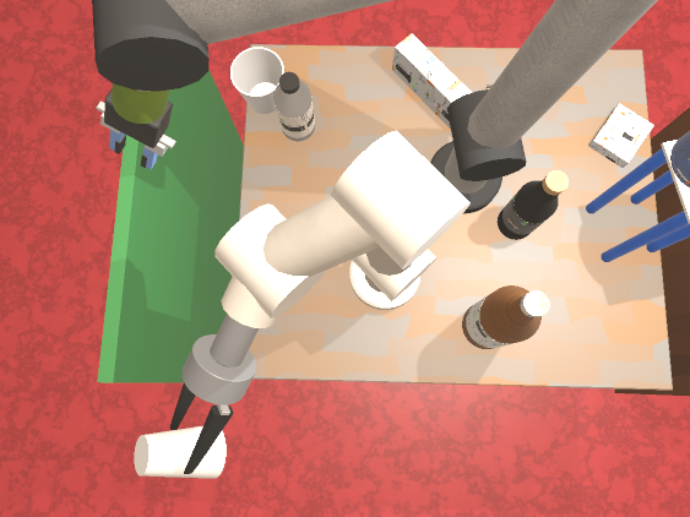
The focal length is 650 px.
Input: distance camera the bottle located at (532, 206)
(Unit: centimetres)
Output: 93.5
Input: Give the depth of the cup located at (257, 77) relative to the camera. (Unit: centimetres)
Output: 112.7
Input: What is the distance between the camera and pixel (286, 341)? (Unit: centimetres)
Output: 106.3
Input: Give me the range from the camera to pixel (238, 70). (Unit: centimetres)
Output: 107.0
Input: Give me the depth of the box located at (427, 76). (Unit: centimetres)
Output: 105.6
Input: Is pixel (647, 212) nearer to the camera than pixel (557, 12), or the other way round?
Output: pixel (557, 12)
Input: So how far is the box located at (427, 76) from the cup located at (257, 77)? (Unit: centimetres)
Output: 29.6
